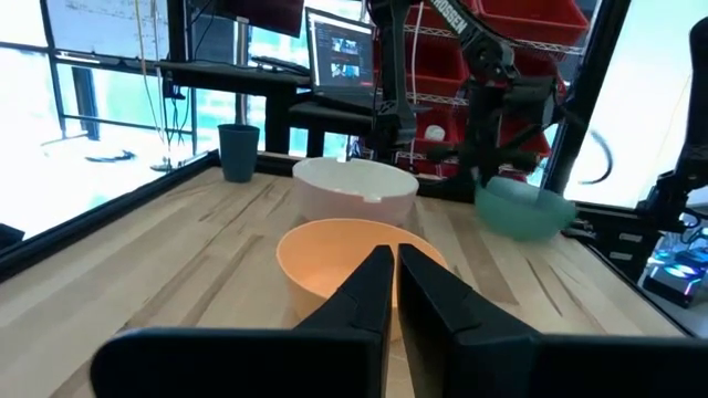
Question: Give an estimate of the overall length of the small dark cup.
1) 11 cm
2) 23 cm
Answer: 1

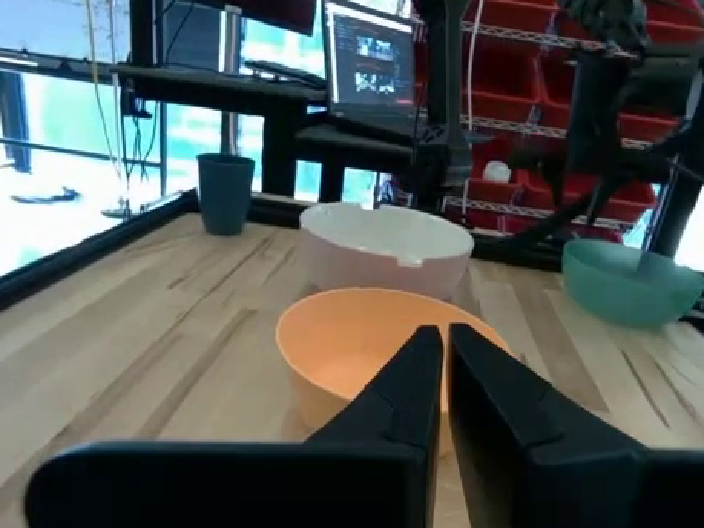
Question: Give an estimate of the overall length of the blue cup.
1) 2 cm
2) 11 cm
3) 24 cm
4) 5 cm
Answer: 2

